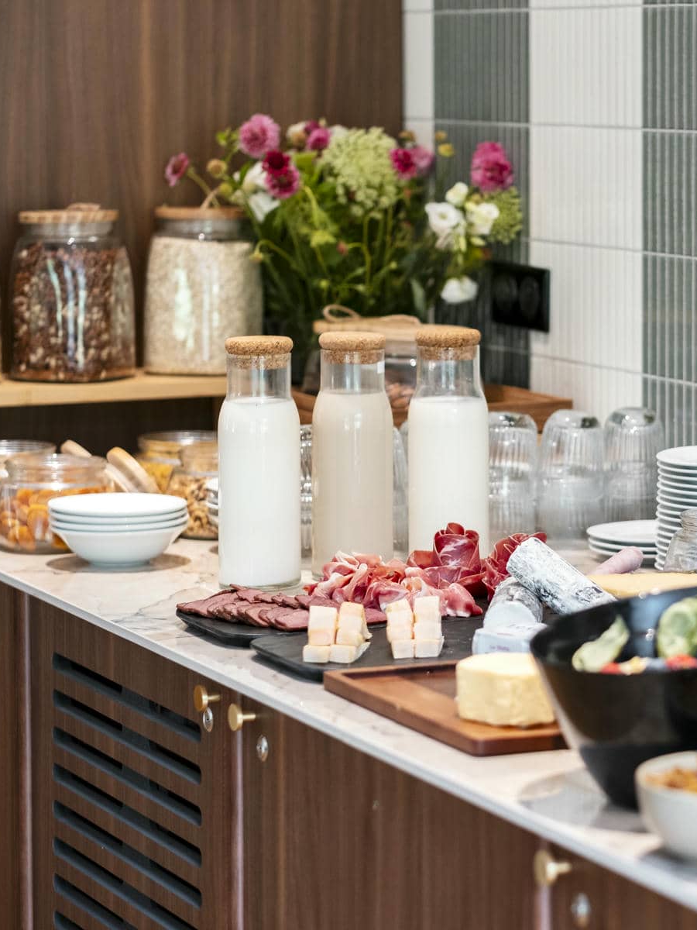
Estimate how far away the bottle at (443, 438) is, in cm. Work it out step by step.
Edge pixels: (432, 325), (430, 548)
Physical span ≈ 24.0 cm
Apparent span = √((432 - 430)² + (548 - 325)²) = 223 px
Focal length ≈ 3240 px
Depth = focal length × physical span / apparent span = 3240 × 24.0 / 223 = 348.7 cm
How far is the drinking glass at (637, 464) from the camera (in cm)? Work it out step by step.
Edge pixels: (634, 407), (634, 519)
Physical span ≈ 13.6 cm
Apparent span = 519 - 407 = 112 px
Depth = focal length × physical span / apparent span = 3240 × 13.6 / 112 = 393.4 cm
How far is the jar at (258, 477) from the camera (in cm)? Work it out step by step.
Edge pixels: (258, 334), (258, 588)
Physical span ≈ 27.7 cm
Apparent span = 588 - 334 = 254 px
Depth = focal length × physical span / apparent span = 3240 × 27.7 / 254 = 353.3 cm
